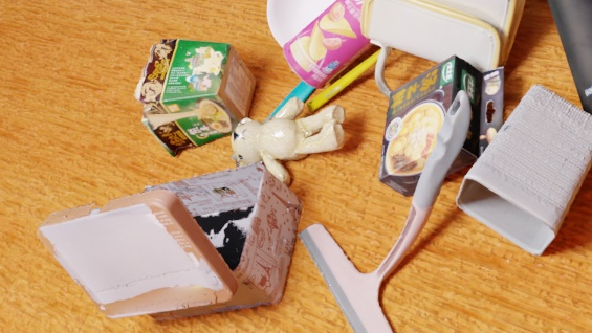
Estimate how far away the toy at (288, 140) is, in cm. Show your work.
Opposite edges: (233, 160), (344, 114)
Real span parallel to the image plane ≈ 13.4 cm
Span in the image = √((344 - 233)² + (160 - 114)²) = 120 px
Focal length ≈ 960 px
Depth = focal length × real span / span in the image = 960 × 13.4 / 120 = 107.2 cm
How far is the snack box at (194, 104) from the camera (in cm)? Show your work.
Opposite edges: (134, 95), (253, 95)
Real span parallel to the image plane ≈ 14.7 cm
Span in the image = 253 - 134 = 119 px
Depth = focal length × real span / span in the image = 960 × 14.7 / 119 = 118.6 cm
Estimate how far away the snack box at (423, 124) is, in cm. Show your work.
Opposite edges: (380, 180), (504, 70)
Real span parallel to the image plane ≈ 16.7 cm
Span in the image = √((504 - 380)² + (180 - 70)²) = 166 px
Depth = focal length × real span / span in the image = 960 × 16.7 / 166 = 96.6 cm
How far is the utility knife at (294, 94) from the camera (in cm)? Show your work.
Opposite edges: (233, 156), (307, 83)
Real span parallel to the image plane ≈ 12.4 cm
Span in the image = √((307 - 233)² + (156 - 83)²) = 104 px
Depth = focal length × real span / span in the image = 960 × 12.4 / 104 = 114.5 cm
